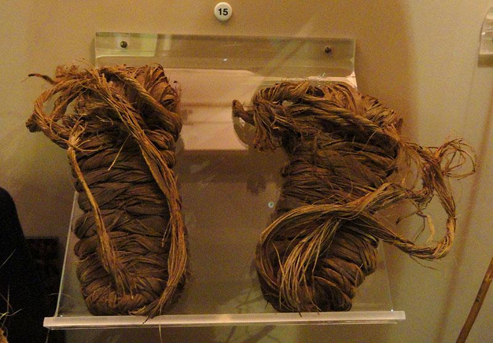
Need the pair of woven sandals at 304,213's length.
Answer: 36.7 cm
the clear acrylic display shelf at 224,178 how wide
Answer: 30.7 cm
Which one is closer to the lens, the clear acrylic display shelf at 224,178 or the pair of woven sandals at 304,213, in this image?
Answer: The pair of woven sandals
